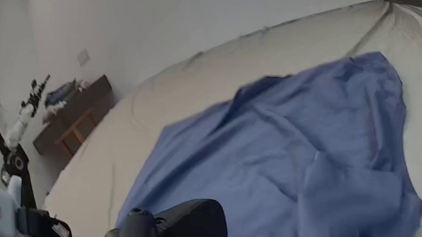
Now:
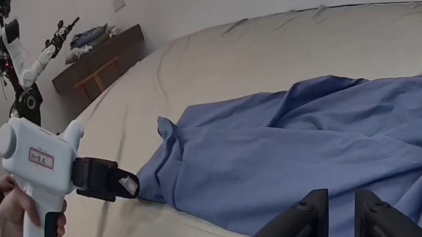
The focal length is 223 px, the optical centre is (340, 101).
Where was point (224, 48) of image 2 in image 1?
[186, 80]
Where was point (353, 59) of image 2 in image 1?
[288, 63]
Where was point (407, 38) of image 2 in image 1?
[333, 37]
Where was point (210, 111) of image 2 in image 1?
[181, 126]
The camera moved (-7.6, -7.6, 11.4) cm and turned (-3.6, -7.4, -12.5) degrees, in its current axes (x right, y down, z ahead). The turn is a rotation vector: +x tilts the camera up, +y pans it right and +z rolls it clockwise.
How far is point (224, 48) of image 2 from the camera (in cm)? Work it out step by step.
Match in image 1: (186, 80)
Lens distortion: too large to triangulate
Depth ≈ 83.7 cm
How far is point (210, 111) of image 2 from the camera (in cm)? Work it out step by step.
Match in image 1: (181, 126)
Lens distortion: too large to triangulate
Depth ≈ 43.6 cm
